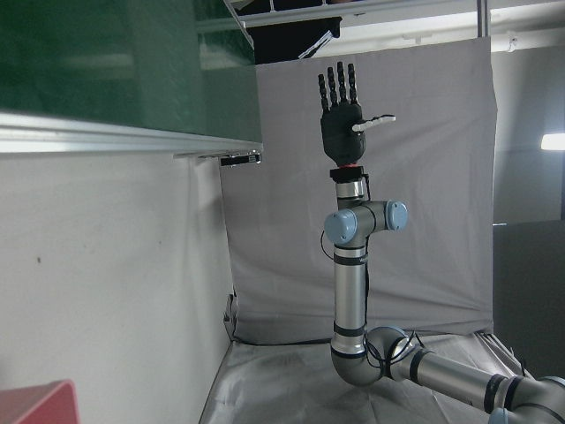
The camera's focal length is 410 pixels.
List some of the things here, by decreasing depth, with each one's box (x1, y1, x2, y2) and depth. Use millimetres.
gray fabric curtain: [221, 39, 496, 344]; 1441 mm
red plastic object: [0, 380, 79, 424]; 361 mm

